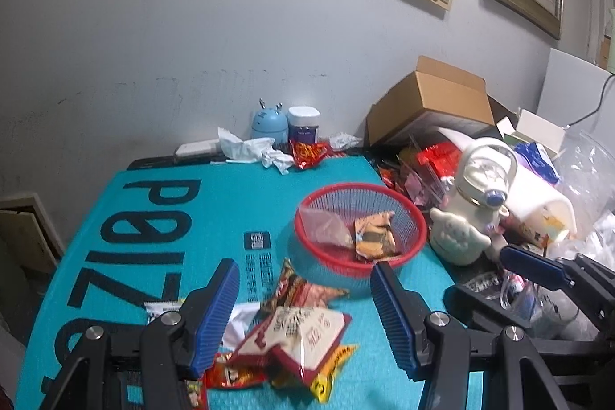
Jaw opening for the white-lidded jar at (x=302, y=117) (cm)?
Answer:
It measures about 6.8cm.
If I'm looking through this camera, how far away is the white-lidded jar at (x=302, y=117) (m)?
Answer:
Looks like 0.590m.
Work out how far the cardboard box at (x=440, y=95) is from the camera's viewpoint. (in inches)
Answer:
I'd estimate 18.7in.
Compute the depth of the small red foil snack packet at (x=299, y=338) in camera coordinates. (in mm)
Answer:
Its depth is about 202mm.
